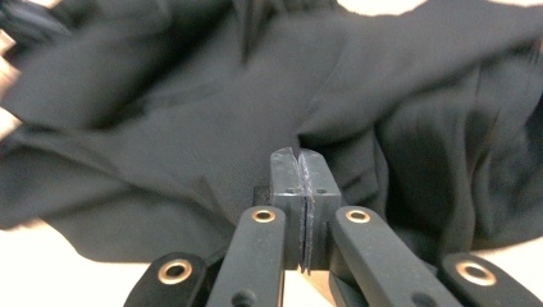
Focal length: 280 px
Along the camera's viewing axis, how much farther is the spot at pixel (196, 170) than the spot at pixel (333, 118)?
A. 2.8 cm B. 4.3 cm
A.

Along the camera's viewing axis, how much farther is the spot at pixel (90, 63) than the spot at pixel (483, 196)? Use cm.
2.7 cm

Along the camera's viewing axis, how much farther is the spot at pixel (219, 87) than the spot at pixel (509, 265)?
A. 8.0 cm B. 4.5 cm
B.

What is the distance between the camera and the spot at pixel (91, 267)?
A. 9.4 cm B. 27.2 cm C. 16.0 cm
C.

